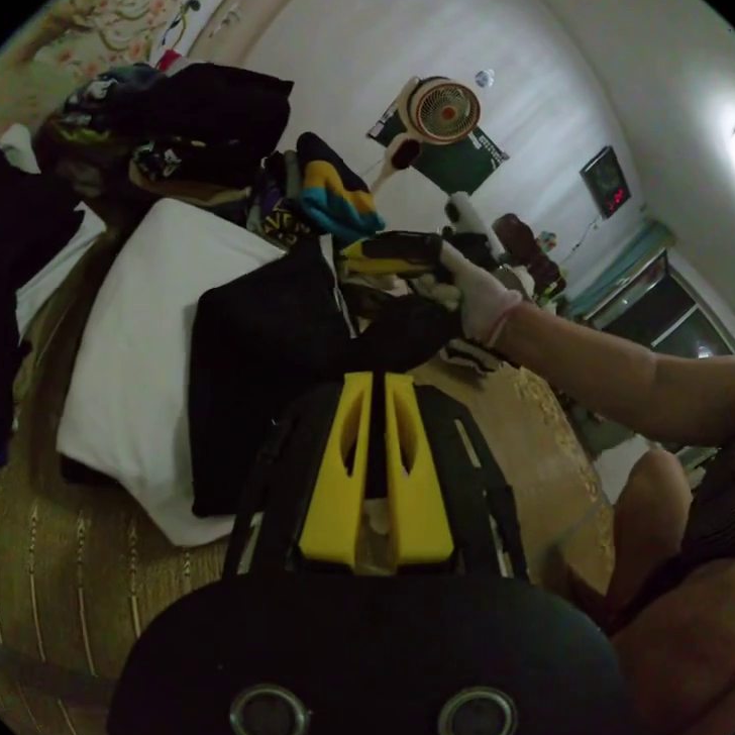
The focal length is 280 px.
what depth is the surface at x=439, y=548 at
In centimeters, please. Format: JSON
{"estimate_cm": 5.8}
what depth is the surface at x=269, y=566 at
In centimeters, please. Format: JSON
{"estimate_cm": 5.4}
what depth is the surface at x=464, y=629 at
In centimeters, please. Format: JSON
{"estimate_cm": 3.7}
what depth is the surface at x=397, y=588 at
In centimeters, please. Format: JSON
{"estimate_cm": 4.6}
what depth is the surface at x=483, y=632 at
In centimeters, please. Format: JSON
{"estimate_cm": 3.6}
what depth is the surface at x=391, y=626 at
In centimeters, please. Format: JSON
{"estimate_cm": 3.9}
